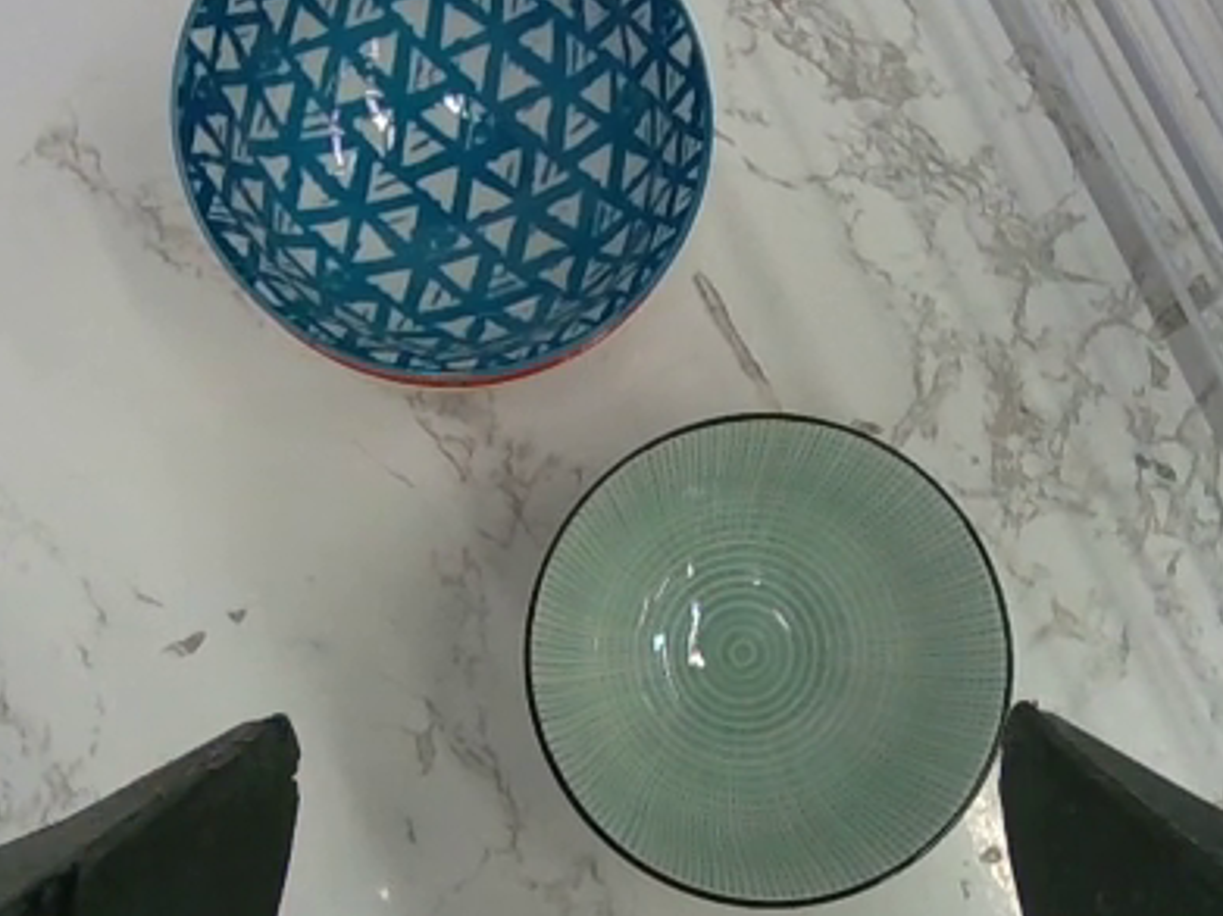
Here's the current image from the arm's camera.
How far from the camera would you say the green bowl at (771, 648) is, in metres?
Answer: 0.325 metres.
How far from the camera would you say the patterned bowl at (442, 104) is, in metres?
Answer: 0.314 metres.
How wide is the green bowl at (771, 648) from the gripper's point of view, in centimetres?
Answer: 11.2 centimetres.
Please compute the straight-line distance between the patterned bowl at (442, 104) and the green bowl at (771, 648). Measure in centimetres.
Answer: 16.4 centimetres.
